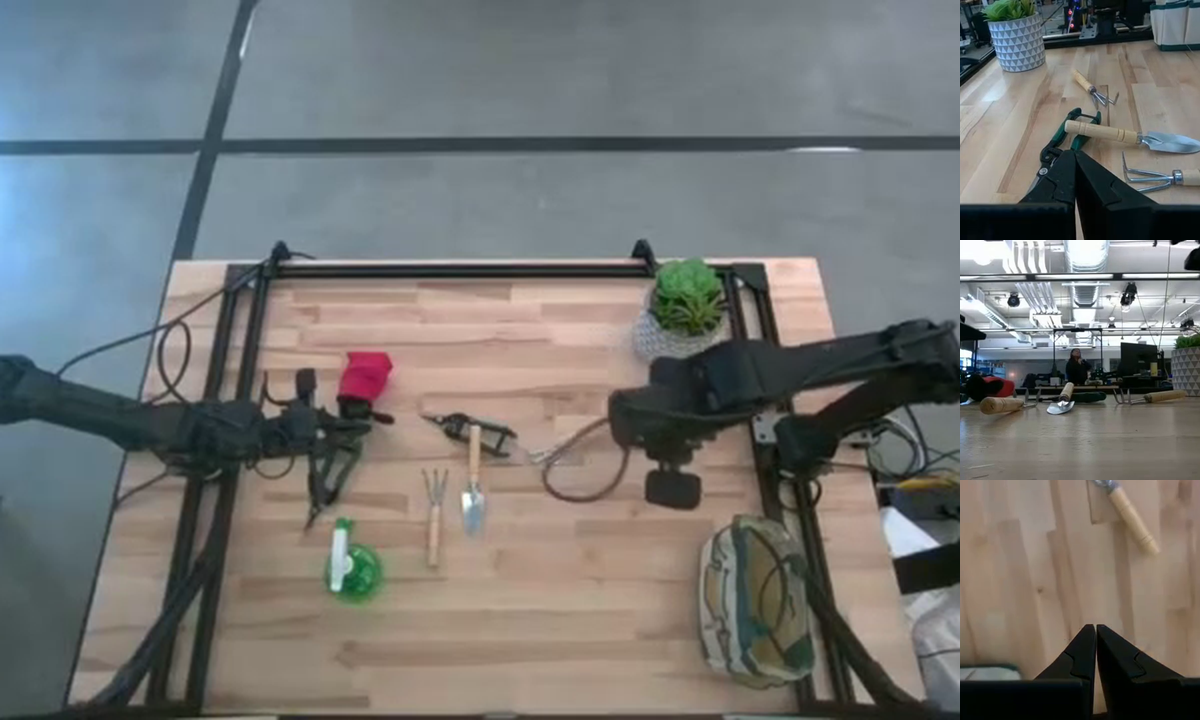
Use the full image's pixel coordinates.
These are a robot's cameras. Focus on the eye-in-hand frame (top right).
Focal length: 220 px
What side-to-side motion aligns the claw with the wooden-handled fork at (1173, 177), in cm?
It's 11.6cm right.
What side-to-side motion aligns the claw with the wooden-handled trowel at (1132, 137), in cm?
It's 8.7cm right.
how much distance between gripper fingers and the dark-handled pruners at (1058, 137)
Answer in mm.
Around 193mm to the dark-handled pruners at (1058, 137).
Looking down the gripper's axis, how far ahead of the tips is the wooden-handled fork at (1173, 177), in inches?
Approximately 3.9in.
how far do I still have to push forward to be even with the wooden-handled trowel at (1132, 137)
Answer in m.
Roughly 0.153m ahead of the tips.
